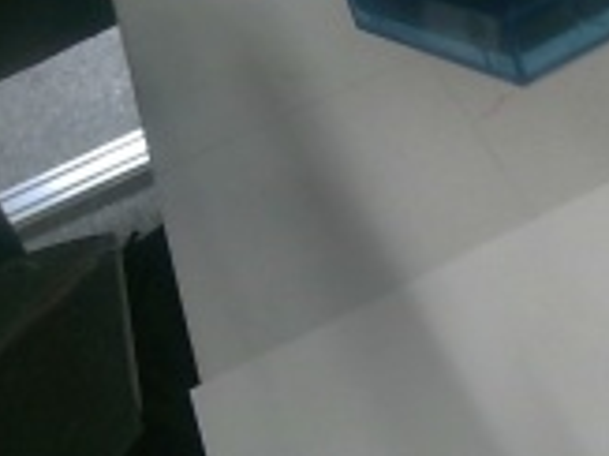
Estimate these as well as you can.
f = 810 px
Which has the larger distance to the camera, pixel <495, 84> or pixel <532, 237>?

Pixel <495, 84>.

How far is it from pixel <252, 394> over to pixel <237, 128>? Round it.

0.11 m.

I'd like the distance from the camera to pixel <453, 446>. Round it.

0.20 m.

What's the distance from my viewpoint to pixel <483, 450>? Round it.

0.19 m.

